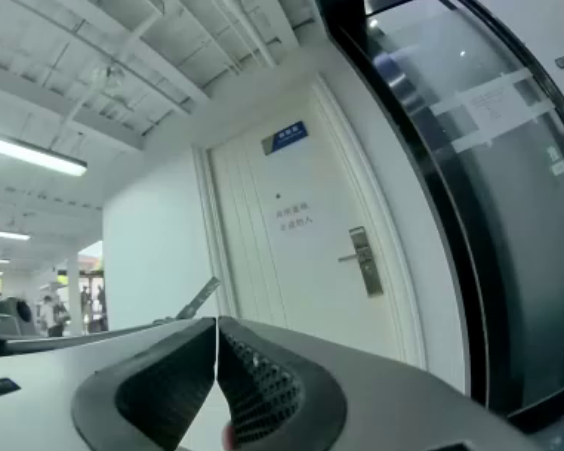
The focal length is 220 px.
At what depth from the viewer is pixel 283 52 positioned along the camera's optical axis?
136.9 cm

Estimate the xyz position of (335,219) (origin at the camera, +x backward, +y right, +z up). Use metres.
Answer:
(-1.165, 0.268, 0.028)

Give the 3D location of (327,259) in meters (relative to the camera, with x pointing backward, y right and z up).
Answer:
(-1.149, 0.229, -0.167)

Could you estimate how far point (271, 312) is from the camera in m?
1.192

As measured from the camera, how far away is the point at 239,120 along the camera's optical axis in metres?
1.407

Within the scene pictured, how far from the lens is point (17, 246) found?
204.6 centimetres

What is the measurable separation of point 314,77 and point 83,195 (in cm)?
306.7

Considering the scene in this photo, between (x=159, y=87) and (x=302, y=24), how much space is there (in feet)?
3.963

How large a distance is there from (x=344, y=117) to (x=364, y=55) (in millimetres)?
348

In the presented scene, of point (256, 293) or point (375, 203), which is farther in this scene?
point (256, 293)

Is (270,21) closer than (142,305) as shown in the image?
Yes

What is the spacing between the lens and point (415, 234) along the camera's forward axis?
100.5 centimetres

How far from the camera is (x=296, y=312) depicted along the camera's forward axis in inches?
45.46

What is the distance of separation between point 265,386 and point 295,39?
5.998ft

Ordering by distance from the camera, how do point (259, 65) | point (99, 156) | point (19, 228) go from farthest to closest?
point (19, 228) > point (99, 156) > point (259, 65)

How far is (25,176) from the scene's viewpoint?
1389mm

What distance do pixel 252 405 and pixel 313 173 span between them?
4.007ft

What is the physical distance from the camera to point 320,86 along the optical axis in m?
1.230

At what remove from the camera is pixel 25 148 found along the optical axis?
758 mm

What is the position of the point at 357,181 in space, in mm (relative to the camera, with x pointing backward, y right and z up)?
(-1119, 374, 211)

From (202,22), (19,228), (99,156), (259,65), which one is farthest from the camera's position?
(19,228)

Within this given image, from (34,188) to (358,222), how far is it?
3.386m

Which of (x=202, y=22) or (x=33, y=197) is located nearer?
(x=202, y=22)
